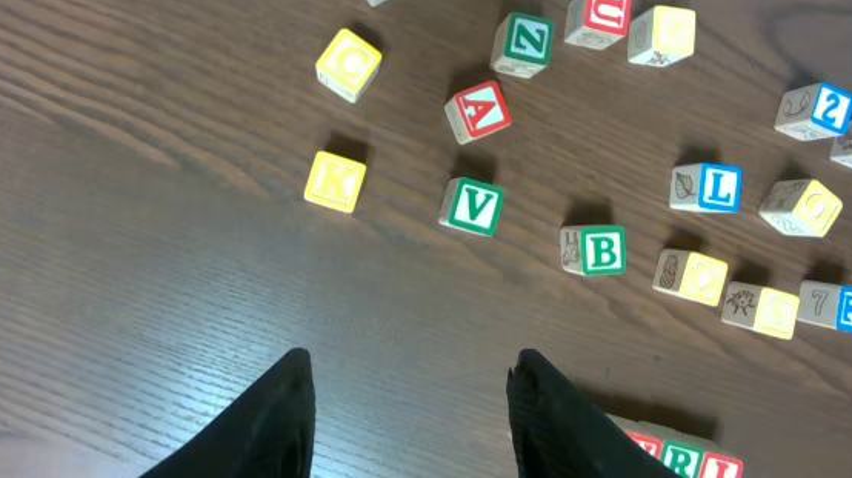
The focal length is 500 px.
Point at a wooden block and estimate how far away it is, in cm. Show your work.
Location: (802, 208)
Endpoints: (783, 232), (820, 183)
Size in pixels = √((820 - 783)² + (232 - 183)²) = 61 px
Physical size ≈ 4.1 cm
Depth = focal length × physical size / size in pixels = 500 × 4.1 / 61 = 33.6 cm
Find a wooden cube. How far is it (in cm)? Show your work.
Location: (477, 111)
Endpoints: (449, 123), (505, 101)
Size in pixels = √((505 - 449)² + (123 - 101)²) = 60 px
Physical size ≈ 3.7 cm
Depth = focal length × physical size / size in pixels = 500 × 3.7 / 60 = 30.8 cm
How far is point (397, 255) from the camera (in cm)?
32.8
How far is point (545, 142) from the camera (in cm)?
34.4
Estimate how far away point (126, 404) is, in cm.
30.4
